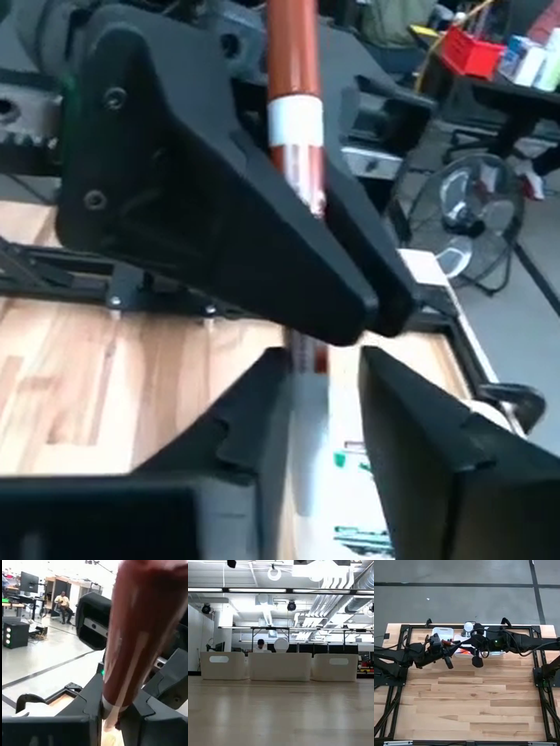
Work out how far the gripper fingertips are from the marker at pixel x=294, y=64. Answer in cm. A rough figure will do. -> 7
